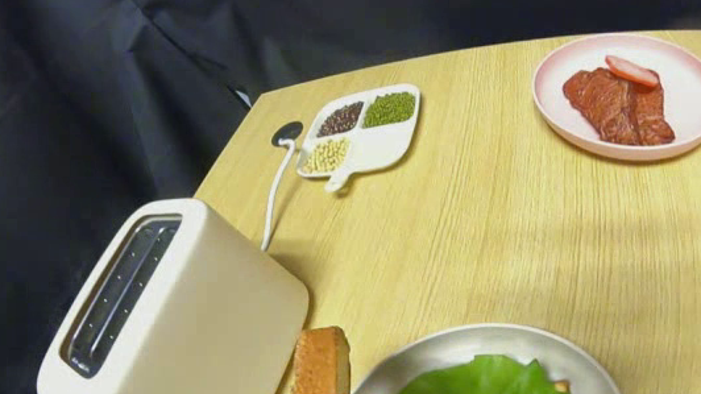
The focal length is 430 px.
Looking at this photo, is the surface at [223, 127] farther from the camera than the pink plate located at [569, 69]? yes
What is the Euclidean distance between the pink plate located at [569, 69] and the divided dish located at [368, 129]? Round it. 25 centimeters
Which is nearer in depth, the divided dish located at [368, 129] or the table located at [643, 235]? the table
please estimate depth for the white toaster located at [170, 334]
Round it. 24 centimeters
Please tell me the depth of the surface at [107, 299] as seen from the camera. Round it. 27 centimeters
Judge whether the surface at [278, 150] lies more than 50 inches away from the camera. no
